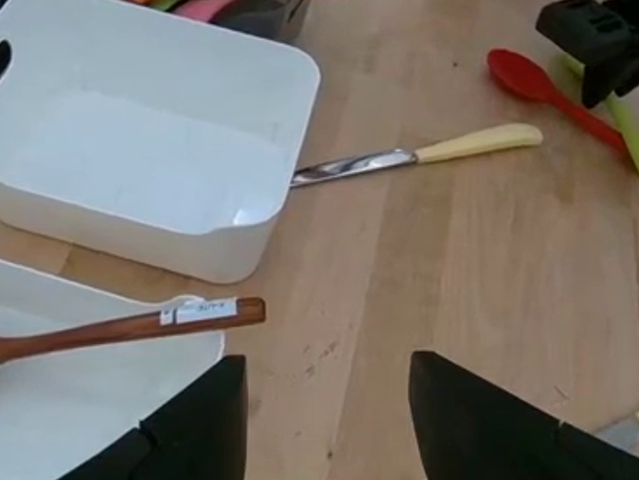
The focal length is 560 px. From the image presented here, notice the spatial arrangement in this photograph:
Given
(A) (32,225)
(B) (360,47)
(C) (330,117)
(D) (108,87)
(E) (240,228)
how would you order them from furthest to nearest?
(B) (360,47) > (C) (330,117) > (D) (108,87) > (A) (32,225) > (E) (240,228)

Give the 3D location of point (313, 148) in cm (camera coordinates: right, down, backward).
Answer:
(-0.5, -6.6, -41.9)

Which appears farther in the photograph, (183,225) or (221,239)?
(183,225)

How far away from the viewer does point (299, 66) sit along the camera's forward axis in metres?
0.350

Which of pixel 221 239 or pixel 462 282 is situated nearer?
pixel 221 239

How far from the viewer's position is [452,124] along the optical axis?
0.460 metres

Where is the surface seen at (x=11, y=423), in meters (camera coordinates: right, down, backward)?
(-0.162, 0.096, -0.277)

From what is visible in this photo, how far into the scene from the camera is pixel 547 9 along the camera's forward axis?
427mm

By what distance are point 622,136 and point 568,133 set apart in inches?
1.53

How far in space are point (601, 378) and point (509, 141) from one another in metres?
0.184

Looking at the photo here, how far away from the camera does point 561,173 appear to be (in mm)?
454

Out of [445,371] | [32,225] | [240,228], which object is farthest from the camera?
[32,225]

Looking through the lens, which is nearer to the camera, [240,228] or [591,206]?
[240,228]

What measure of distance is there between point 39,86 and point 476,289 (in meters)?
0.325

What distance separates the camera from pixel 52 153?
14.62 inches

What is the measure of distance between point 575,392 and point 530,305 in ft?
0.199

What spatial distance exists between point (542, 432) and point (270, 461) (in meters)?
0.246

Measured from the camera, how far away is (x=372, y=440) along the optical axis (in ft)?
1.024

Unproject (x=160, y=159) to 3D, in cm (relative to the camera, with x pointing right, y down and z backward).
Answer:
(-11.1, -5.6, -38.7)

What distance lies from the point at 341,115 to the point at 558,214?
0.177m

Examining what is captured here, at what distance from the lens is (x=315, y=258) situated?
14.54 inches

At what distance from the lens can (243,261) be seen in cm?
32.8

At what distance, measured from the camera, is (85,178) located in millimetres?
367
